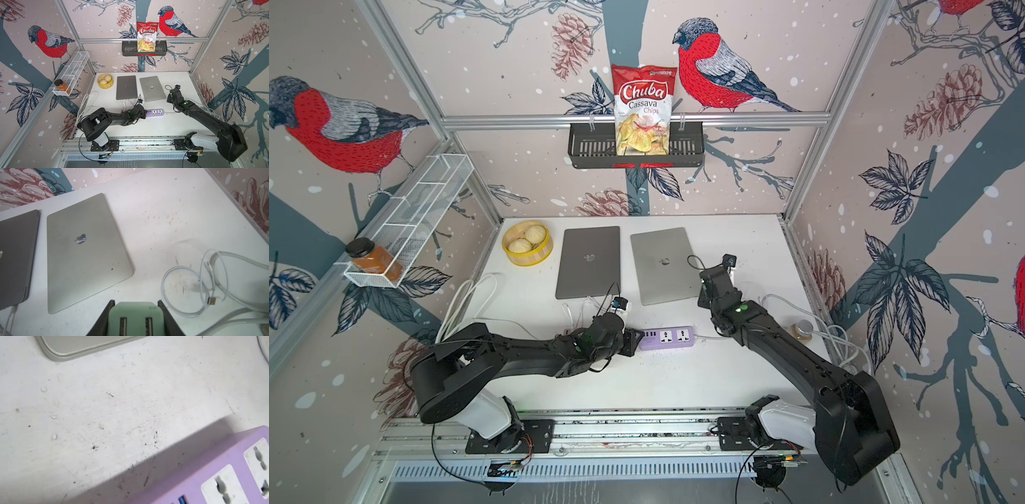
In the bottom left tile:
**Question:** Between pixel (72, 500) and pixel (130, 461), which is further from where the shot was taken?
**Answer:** Farther: pixel (130, 461)

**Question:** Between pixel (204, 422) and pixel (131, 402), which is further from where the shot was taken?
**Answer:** Farther: pixel (204, 422)

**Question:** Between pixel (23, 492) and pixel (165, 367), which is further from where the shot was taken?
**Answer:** Farther: pixel (165, 367)

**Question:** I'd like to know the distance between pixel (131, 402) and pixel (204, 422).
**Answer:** The distance is about 2.9 inches.

